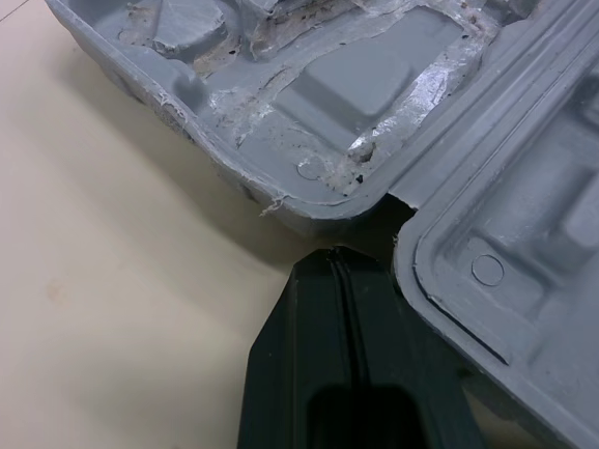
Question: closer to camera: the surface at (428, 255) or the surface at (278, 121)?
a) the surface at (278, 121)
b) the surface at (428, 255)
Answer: b) the surface at (428, 255)

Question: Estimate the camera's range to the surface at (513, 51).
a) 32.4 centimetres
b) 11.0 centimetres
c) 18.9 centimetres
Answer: b) 11.0 centimetres

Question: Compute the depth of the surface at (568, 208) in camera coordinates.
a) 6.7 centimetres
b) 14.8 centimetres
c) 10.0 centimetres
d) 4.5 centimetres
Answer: c) 10.0 centimetres

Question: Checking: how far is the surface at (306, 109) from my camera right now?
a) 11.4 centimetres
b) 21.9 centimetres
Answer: a) 11.4 centimetres

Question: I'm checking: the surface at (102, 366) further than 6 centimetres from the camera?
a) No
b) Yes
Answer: b) Yes

